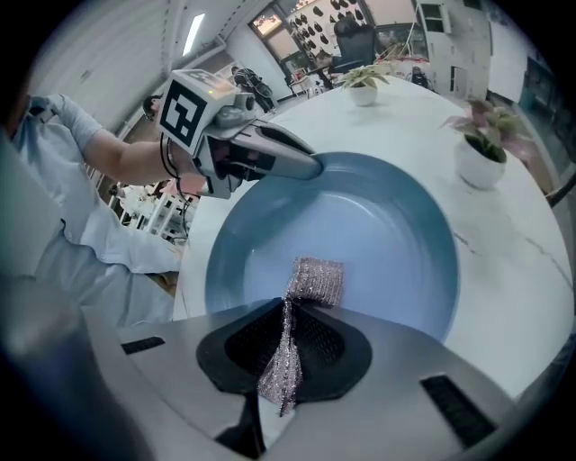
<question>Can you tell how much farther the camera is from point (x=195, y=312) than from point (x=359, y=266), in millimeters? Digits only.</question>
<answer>93</answer>
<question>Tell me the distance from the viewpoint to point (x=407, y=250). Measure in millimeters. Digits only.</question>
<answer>93</answer>
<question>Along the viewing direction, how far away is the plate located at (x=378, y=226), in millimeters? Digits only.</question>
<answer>116</answer>
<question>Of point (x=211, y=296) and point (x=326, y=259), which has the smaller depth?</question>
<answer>point (x=326, y=259)</answer>
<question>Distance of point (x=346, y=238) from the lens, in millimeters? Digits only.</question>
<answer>129</answer>
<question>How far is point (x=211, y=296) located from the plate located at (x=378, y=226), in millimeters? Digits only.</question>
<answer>210</answer>
